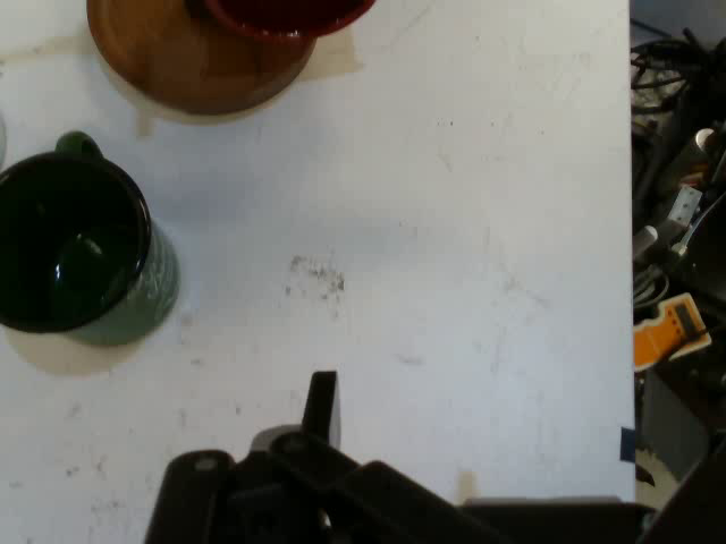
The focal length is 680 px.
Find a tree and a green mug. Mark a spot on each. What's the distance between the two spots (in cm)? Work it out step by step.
Tree: at (194, 58), depth ≈ 43.2 cm
Green mug: at (79, 255), depth ≈ 41.1 cm
Difference across the image ≈ 13.9 cm
Depth difference = 43.2 - 41.1 = 2.1 cm
Distance = sqrt(difference across the image^2 + depth difference^2) = sqrt(13.9^2 + 2.1^2) = 14.1 cm
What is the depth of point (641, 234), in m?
0.734
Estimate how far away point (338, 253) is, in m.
0.411
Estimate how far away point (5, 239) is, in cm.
35.5
